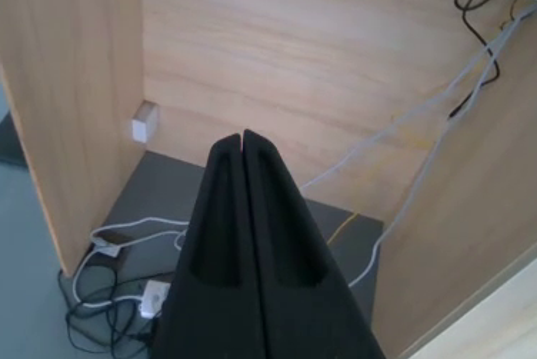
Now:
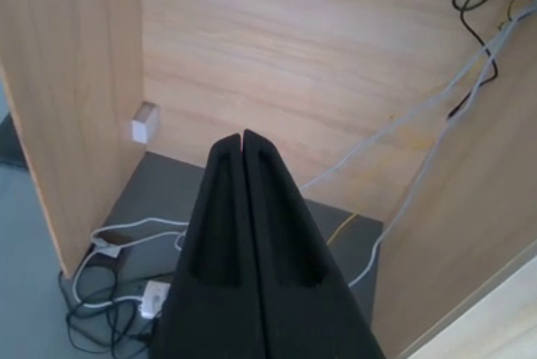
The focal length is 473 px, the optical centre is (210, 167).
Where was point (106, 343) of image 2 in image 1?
[105, 343]
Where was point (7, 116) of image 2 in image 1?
[7, 114]
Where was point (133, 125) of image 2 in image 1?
[133, 124]
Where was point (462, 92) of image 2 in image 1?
[463, 92]
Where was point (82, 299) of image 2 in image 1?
[81, 299]
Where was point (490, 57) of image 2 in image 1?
[492, 58]
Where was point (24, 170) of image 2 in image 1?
[24, 169]
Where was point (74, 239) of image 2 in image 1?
[74, 238]
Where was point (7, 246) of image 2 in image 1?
[7, 245]
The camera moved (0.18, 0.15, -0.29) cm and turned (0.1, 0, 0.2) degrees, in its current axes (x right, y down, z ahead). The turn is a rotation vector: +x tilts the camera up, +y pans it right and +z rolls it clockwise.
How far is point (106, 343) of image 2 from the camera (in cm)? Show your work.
In image 1: (105, 343)
Lens distortion: small
Corrected for the turn = (105, 343) rotated by (-0.1, 0, -0.2) degrees = (106, 344)
Shift in y = 344 − 343 = 1 px, too small to triangulate
Estimated depth ≈ 108.9 cm
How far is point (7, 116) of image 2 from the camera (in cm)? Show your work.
In image 1: (7, 114)
Lens distortion: small
Corrected for the turn = (7, 114) rotated by (-0.1, 0, -0.2) degrees = (7, 116)
Shift in x = 7 − 7 = 0 px, too small to triangulate
Estimated depth ≈ 146.0 cm
